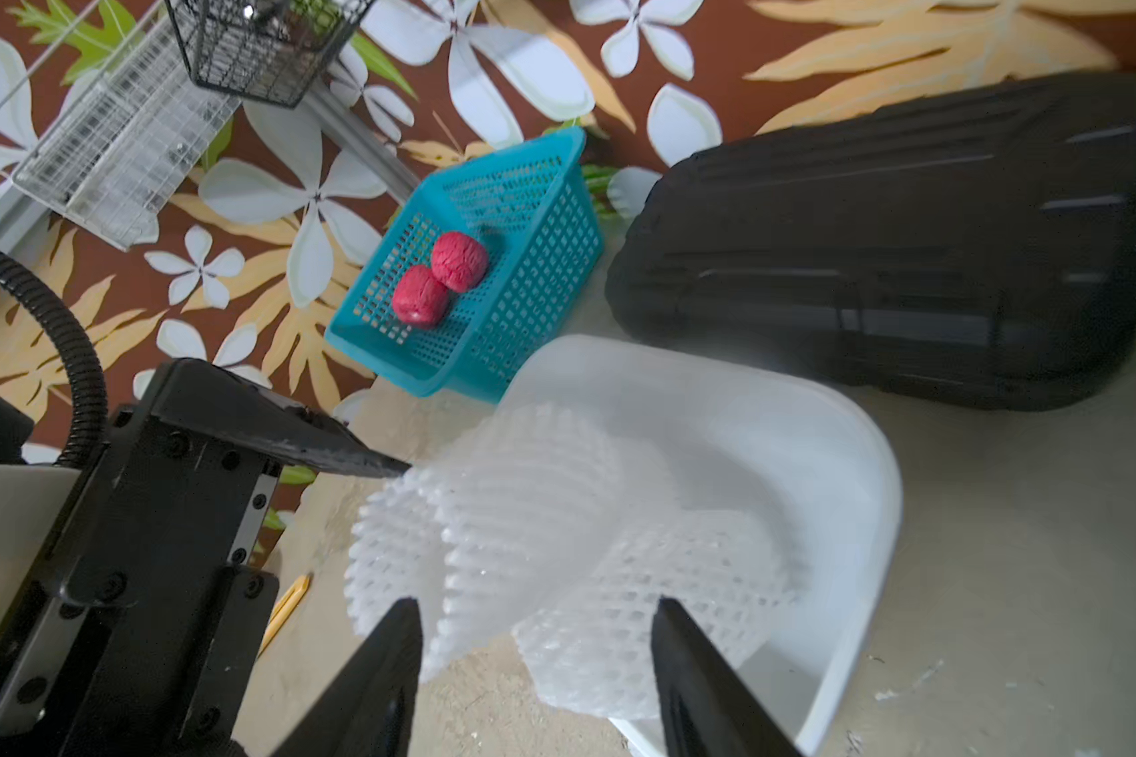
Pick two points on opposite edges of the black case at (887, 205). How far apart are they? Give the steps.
Real size ~ 14.7 cm
Opposite edges: (877, 385), (894, 105)
Size in pixels = sqrt((894 - 877)**2 + (385 - 105)**2) = 281 px
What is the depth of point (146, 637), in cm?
14.5
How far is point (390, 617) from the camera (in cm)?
8.5
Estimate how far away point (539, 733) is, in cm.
27.6
